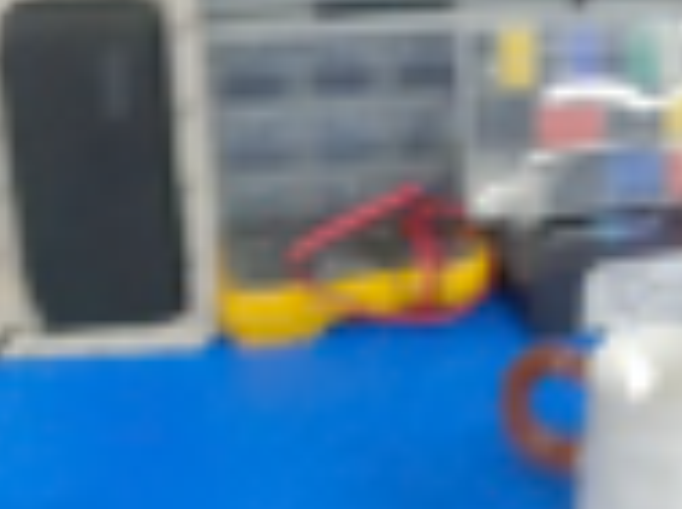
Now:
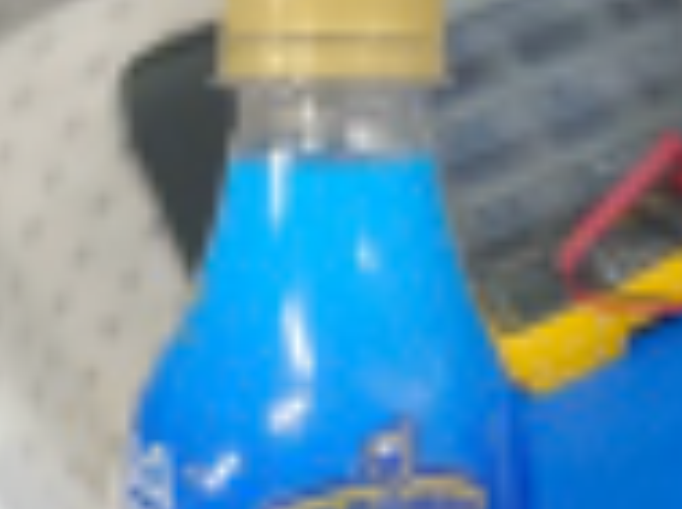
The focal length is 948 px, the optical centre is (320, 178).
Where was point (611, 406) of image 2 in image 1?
[293, 371]
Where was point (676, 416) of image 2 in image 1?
[339, 390]
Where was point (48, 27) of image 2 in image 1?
out of view
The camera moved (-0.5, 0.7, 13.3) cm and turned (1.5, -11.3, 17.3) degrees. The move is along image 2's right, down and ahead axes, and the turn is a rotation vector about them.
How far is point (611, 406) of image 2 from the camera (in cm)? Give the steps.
Match in image 1: (293, 371)
Lens distortion: too large to triangulate
Depth by eye ≈ 42.6 cm
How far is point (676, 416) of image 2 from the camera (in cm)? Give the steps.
Match in image 1: (339, 390)
Lens distortion: too large to triangulate
Depth by eye ≈ 39.6 cm
